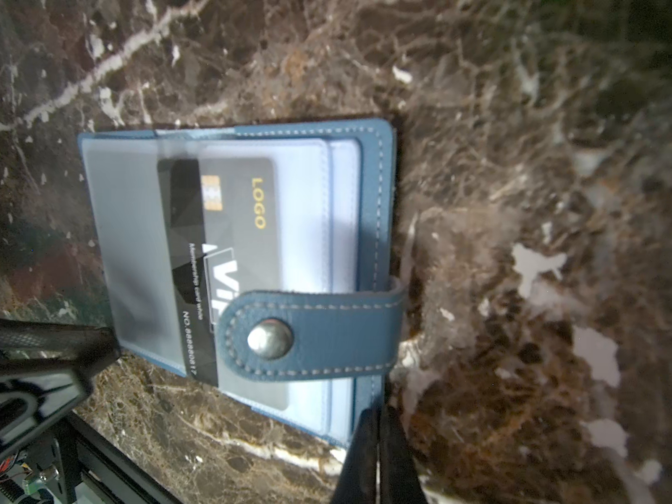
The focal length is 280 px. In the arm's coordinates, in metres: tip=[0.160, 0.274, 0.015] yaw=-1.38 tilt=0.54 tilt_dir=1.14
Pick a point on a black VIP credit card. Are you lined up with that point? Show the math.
Black VIP credit card: pixel (218, 196)
Where the gripper would land: (379, 414)
Offset right in the image ≈ -0.056 m
Offset up in the image ≈ 0.070 m
Image right, in the arm's axes = (cos(yaw), sin(yaw)) = (cos(-1.38), sin(-1.38)) = (0.190, -0.982)
Image up, in the arm's axes = (-sin(yaw), cos(yaw)) = (0.982, 0.190)
Move = offset right × image right + offset up × image up = -0.056 × (0.190, -0.982) + 0.070 × (0.982, 0.190) = (0.058, 0.068) m
Goal = tip + move = (0.160, 0.274) + (0.058, 0.068) = (0.218, 0.342) m
Distance to move = √(0.058² + 0.068²) = 0.089 m
Lined up (within 0.02 m)? 0.089 ≥ 0.02, so no
